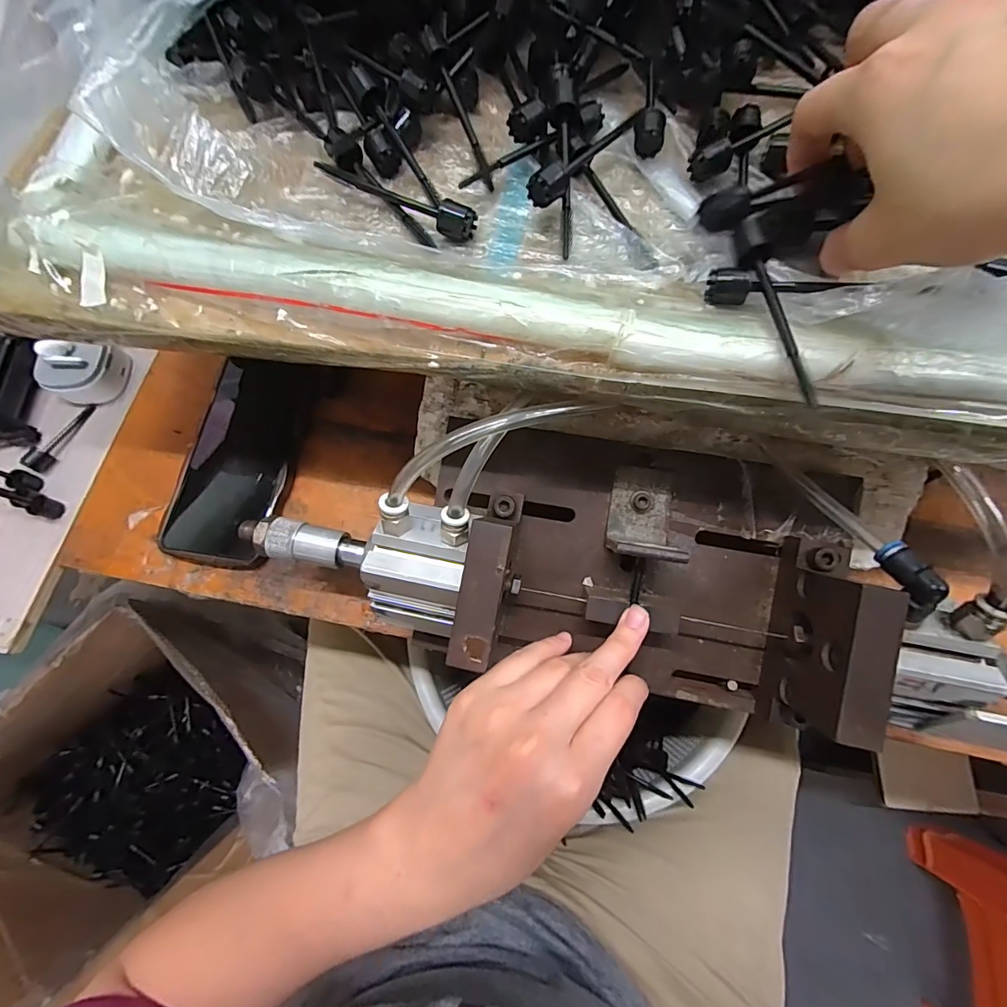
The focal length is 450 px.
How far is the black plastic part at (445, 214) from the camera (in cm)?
22.4
